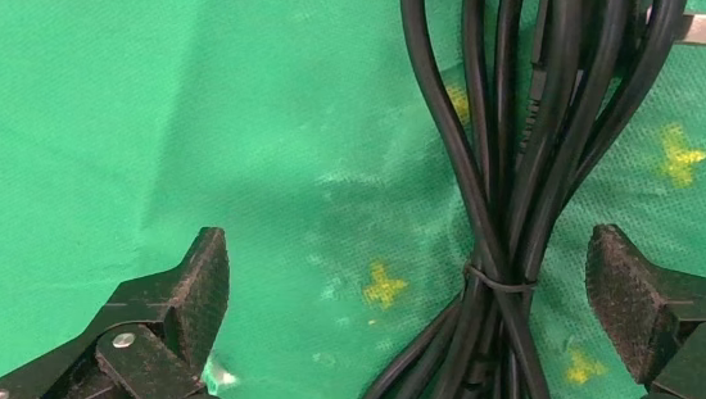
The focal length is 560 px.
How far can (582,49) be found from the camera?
4.28 inches

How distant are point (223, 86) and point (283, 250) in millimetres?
48

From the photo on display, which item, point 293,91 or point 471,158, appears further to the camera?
point 293,91

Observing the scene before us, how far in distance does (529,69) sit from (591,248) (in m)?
0.05

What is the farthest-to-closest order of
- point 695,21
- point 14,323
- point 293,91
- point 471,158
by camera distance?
1. point 14,323
2. point 293,91
3. point 471,158
4. point 695,21

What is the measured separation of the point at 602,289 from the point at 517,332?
23 millimetres

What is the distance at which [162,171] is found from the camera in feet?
0.54

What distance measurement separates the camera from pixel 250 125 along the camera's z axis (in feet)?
0.50

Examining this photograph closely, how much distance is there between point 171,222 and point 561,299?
0.11 m

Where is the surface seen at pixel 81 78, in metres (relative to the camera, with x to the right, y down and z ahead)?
(-0.079, -0.035, 0.166)

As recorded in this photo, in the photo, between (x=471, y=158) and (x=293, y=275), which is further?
(x=293, y=275)

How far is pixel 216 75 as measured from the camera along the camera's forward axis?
0.504ft

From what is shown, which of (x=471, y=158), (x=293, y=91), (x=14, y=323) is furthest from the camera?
(x=14, y=323)

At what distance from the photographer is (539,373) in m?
0.13

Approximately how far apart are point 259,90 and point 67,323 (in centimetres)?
10.2

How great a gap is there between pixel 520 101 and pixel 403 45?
32 millimetres

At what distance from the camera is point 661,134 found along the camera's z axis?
0.13 m

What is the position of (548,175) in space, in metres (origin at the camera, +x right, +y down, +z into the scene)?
(0.042, -0.005, 0.118)

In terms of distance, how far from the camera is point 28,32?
0.17 m

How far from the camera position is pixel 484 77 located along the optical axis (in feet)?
0.42

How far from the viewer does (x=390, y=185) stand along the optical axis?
5.75 inches

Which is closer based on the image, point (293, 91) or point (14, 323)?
point (293, 91)

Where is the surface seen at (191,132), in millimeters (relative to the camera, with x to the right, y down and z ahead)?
(-45, -19, 159)
